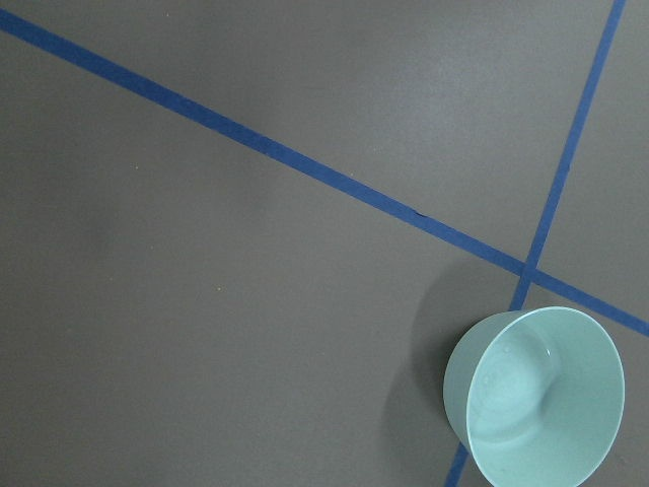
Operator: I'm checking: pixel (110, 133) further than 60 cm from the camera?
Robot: no
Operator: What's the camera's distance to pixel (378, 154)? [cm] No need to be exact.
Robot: about 30 cm
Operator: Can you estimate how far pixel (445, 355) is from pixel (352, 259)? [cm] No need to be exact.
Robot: about 9 cm
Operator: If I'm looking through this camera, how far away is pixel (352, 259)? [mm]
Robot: about 298 mm
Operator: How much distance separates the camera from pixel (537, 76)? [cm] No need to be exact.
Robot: about 33 cm
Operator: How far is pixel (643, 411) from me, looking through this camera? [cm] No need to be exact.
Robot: about 37 cm
